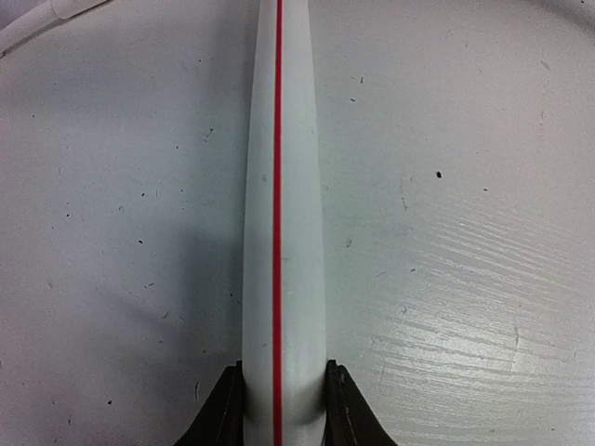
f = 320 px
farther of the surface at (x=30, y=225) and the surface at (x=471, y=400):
surface at (x=30, y=225)
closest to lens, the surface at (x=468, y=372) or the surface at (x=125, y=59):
surface at (x=468, y=372)
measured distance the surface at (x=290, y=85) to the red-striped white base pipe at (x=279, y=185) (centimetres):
5.0
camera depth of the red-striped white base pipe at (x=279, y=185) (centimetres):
11.5
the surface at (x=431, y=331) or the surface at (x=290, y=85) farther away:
surface at (x=290, y=85)
